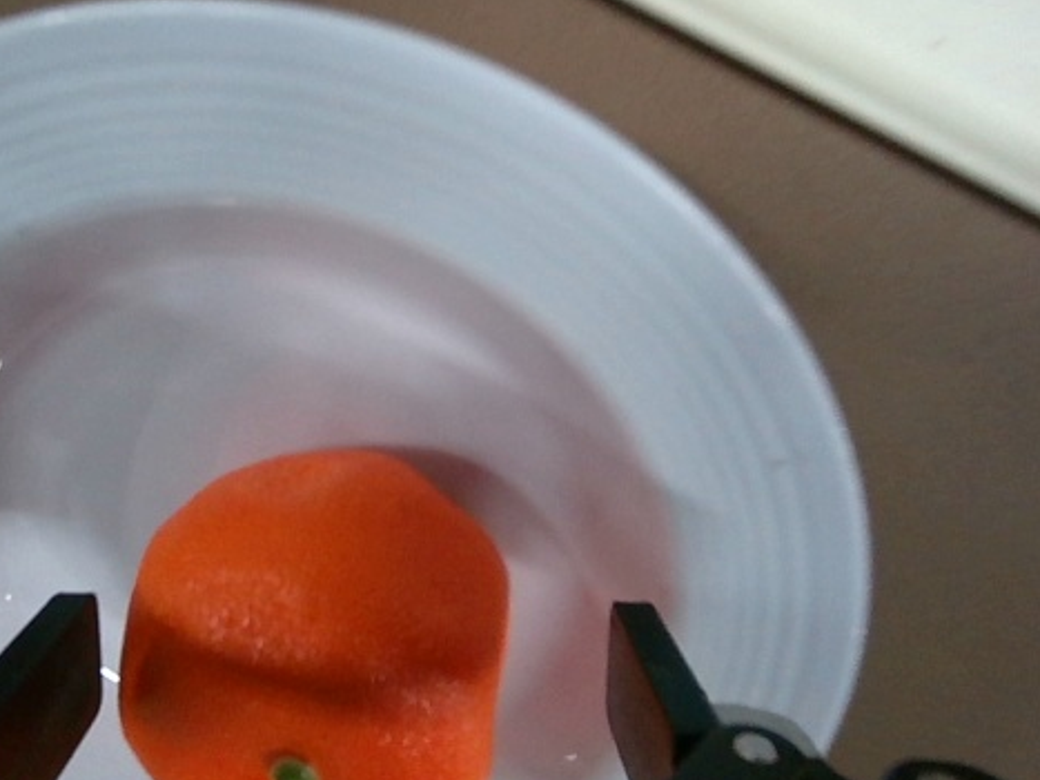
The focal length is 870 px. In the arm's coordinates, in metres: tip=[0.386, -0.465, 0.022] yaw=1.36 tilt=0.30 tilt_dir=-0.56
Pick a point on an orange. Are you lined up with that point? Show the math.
Orange: pixel (317, 638)
Going straight down, the gripper lands at: (355, 648)
Gap right in the image ≈ -0.001 m
Gap up in the image ≈ 0.026 m
Image right, in the arm's axes = (cos(yaw), sin(yaw)) = (cos(1.36), sin(1.36)) = (0.209, 0.978)
Image up, in the arm's axes = (-sin(yaw), cos(yaw)) = (-0.978, 0.209)
Move = gap right × image right + gap up × image up = -0.001 × (0.209, 0.978) + 0.026 × (-0.978, 0.209) = (-0.026, 0.004) m
Target = tip + move = (0.386, -0.465) + (-0.026, 0.004) = (0.360, -0.461) m
Distance to move = √((-0.026)² + 0.004²) = 0.026 m
Lined up (within 0.02 m)? 0.026 ≥ 0.02, so no
